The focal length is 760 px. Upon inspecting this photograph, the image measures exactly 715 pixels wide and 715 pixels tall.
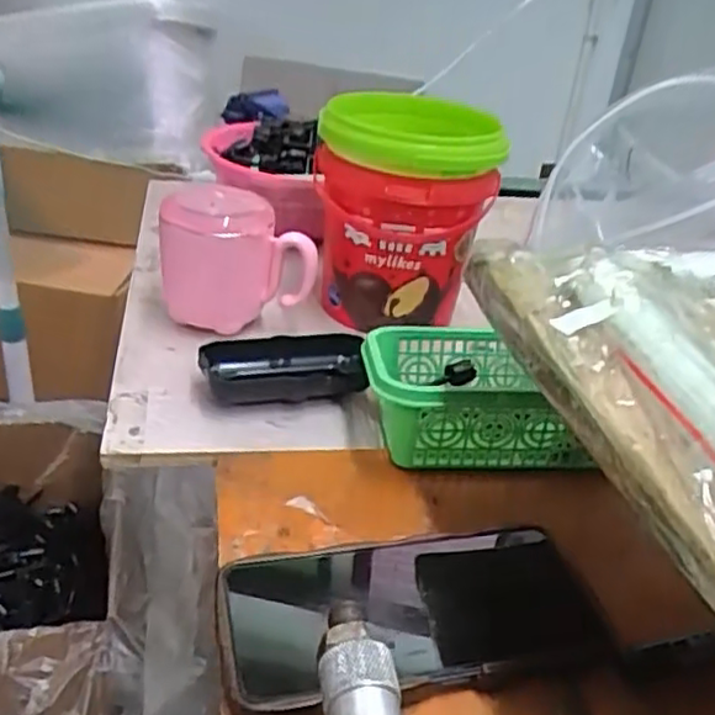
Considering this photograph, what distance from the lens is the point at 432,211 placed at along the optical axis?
0.52 metres

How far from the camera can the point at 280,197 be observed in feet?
2.18

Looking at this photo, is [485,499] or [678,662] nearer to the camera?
[678,662]

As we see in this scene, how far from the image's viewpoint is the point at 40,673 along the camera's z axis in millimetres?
610

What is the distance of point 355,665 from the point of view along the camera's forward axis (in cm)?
23.3

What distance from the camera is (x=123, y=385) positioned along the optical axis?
1.589 feet

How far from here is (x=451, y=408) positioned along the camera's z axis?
1.332 feet

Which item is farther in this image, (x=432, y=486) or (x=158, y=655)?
(x=158, y=655)

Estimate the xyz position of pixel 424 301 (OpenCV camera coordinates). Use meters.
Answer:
(0.050, -0.042, 0.563)

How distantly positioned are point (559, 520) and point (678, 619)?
75mm

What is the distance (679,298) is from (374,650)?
0.19 metres

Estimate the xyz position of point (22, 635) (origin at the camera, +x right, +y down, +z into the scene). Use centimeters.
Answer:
(-27.3, 22.6, 61.7)

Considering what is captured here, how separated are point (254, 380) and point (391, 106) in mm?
236

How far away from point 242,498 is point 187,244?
0.20 meters

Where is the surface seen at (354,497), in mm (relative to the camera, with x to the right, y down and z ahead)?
(-2, 77, 416)

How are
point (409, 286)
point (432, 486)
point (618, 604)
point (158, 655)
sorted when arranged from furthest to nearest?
point (158, 655) → point (409, 286) → point (432, 486) → point (618, 604)

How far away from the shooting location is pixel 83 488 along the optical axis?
894mm

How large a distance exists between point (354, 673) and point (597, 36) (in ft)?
5.55

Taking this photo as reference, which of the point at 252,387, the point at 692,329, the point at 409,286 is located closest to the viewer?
the point at 692,329

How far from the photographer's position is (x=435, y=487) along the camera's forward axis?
1.397 ft

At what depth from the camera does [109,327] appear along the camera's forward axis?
1528mm

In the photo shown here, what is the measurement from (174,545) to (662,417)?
23.62 inches

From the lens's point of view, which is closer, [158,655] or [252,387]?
[252,387]
